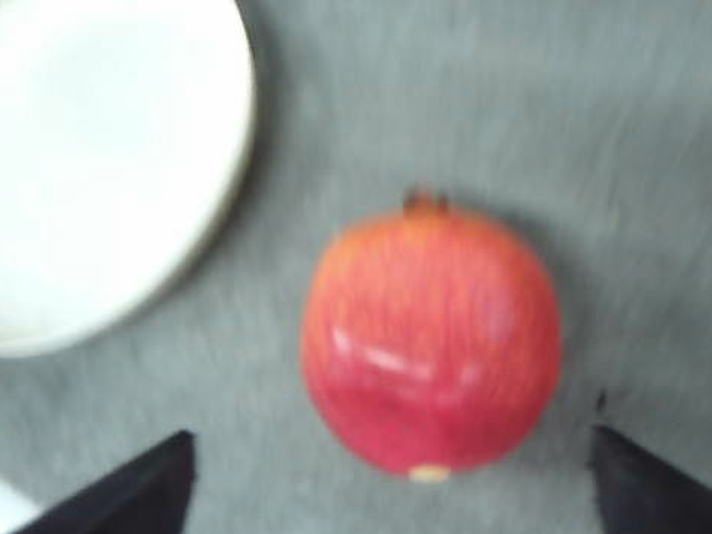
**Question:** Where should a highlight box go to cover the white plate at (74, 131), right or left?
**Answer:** left

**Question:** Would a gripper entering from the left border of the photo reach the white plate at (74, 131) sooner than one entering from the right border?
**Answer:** yes

